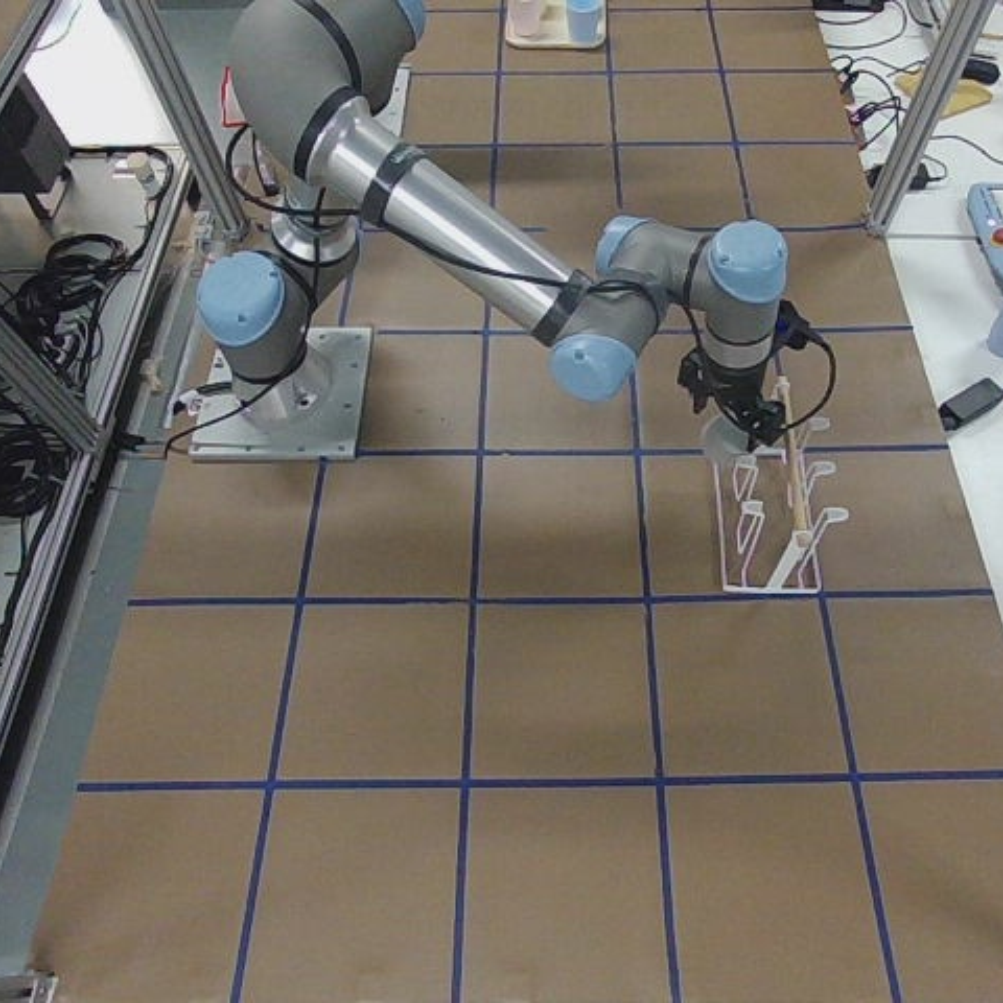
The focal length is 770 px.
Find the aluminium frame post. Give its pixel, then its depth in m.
(953, 49), 1.113 m
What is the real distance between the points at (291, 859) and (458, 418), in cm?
64.5
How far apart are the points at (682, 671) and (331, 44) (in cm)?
80.2
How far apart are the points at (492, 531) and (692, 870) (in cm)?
50.6
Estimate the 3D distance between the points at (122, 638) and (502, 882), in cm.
59.8
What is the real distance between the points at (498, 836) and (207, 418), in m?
0.757
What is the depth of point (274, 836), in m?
0.916
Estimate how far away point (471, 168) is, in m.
1.502
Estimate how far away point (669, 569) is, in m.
1.083
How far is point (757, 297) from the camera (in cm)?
76.2
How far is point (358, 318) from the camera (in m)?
1.313
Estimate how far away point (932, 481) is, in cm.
114.7
